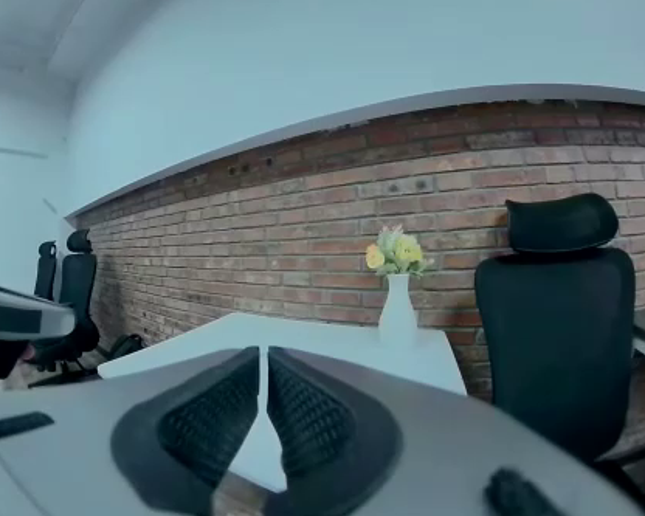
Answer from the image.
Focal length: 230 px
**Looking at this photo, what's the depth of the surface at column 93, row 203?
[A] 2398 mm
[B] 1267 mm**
B

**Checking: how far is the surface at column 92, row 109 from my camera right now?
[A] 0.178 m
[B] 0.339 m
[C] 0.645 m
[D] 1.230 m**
D

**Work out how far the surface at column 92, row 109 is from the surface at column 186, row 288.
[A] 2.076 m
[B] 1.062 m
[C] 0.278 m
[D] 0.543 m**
A

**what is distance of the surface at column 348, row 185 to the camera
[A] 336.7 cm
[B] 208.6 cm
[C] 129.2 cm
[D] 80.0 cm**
D

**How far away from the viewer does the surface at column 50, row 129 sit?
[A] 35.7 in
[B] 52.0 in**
B

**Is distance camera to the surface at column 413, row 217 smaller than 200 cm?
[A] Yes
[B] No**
A

